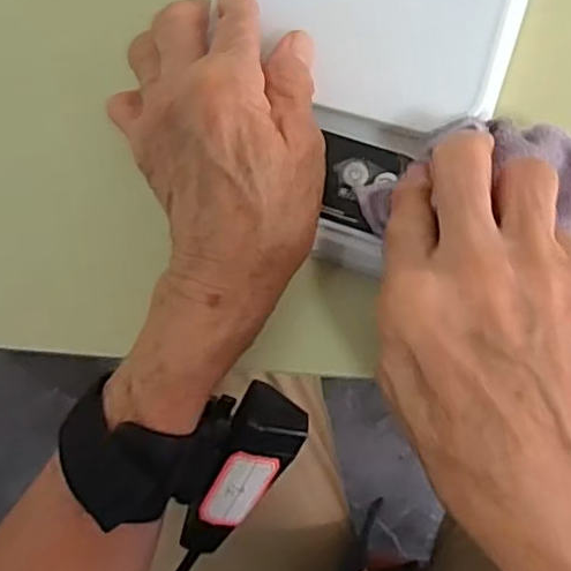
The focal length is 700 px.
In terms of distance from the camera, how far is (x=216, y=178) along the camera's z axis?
0.844 feet

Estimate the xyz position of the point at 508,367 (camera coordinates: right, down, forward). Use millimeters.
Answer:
(71, 25, 221)

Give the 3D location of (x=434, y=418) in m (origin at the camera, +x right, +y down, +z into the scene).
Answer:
(0.049, 0.041, 0.229)

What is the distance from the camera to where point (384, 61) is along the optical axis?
302mm

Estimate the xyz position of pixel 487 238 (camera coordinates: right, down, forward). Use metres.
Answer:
(0.069, -0.016, 0.232)

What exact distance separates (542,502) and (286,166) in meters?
0.142

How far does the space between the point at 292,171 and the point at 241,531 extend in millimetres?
352

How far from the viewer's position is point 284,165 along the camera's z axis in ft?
0.859

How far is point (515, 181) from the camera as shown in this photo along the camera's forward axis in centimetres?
24.8

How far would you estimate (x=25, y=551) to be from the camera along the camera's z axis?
11.61 inches

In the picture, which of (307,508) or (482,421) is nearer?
(482,421)

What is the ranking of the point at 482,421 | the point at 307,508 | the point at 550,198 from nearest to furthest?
1. the point at 482,421
2. the point at 550,198
3. the point at 307,508

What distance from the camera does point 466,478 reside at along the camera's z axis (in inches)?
8.80

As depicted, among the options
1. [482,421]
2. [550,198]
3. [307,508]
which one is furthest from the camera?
[307,508]

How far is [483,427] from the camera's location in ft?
0.721

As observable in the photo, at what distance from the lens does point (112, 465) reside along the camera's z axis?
27.5 cm

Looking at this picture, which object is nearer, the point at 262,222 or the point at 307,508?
the point at 262,222

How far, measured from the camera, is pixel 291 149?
26.5cm

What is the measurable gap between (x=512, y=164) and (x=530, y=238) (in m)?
0.032

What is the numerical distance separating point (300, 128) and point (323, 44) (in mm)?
59

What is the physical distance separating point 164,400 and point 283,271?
0.064 m

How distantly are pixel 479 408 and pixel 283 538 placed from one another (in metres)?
0.360
